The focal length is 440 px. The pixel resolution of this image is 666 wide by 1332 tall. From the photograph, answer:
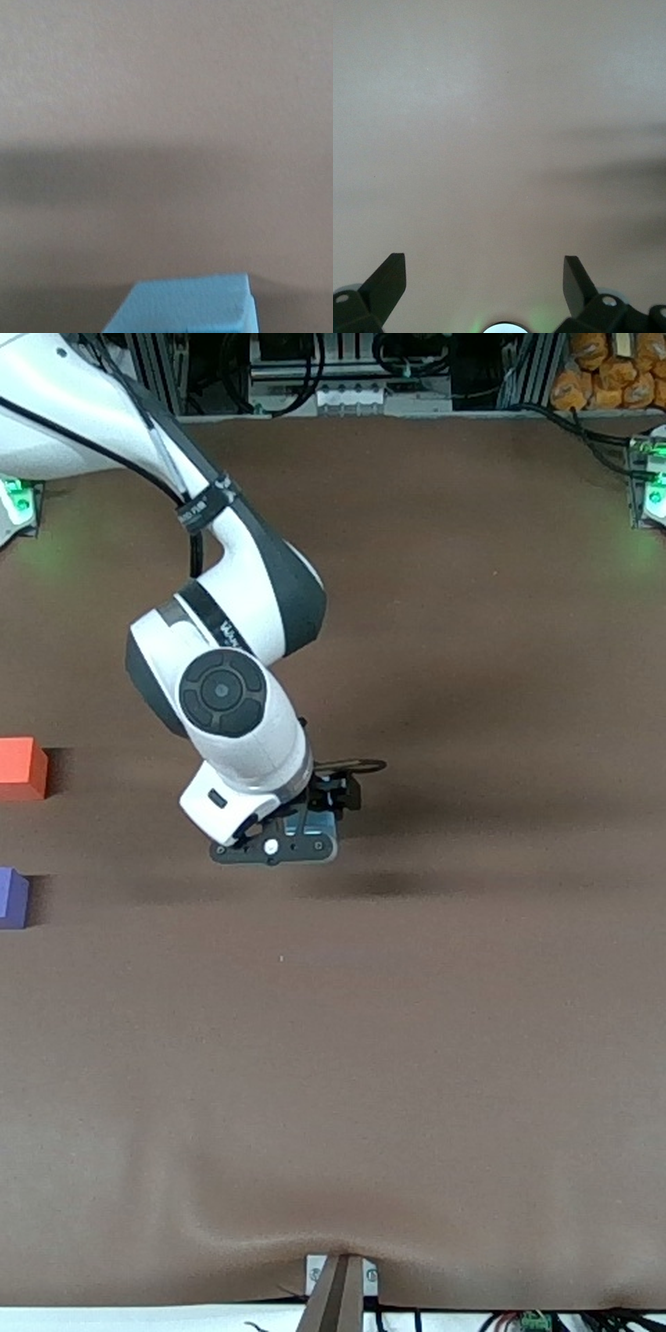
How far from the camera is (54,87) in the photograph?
228 mm

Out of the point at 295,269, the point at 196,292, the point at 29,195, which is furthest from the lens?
the point at 29,195

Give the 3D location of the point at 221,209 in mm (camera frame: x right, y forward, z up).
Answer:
(28, 219, -22)

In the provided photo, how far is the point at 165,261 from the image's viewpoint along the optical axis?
22.8 cm

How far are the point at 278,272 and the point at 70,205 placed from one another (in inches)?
4.47

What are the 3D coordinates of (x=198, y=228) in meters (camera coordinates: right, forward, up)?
(0.016, 0.222, -0.032)

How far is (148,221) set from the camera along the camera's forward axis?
0.745 ft

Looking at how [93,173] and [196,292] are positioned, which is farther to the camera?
[93,173]

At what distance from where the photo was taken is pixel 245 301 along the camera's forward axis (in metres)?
0.175

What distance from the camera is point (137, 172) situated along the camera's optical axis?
0.225m

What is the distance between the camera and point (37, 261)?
0.789 ft

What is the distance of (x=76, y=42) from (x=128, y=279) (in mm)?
123

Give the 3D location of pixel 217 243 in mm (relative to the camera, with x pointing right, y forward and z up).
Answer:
(26, 221, -40)

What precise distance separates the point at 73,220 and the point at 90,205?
0.013 m

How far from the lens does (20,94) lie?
0.232 metres

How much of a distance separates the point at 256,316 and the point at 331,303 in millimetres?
39

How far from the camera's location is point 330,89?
0.201 m

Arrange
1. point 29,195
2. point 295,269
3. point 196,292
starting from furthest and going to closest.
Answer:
point 29,195 > point 295,269 > point 196,292

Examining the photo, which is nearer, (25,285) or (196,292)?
(196,292)

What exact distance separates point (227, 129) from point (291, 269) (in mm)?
78

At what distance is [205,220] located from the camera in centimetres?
22.1

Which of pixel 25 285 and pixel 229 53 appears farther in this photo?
pixel 25 285
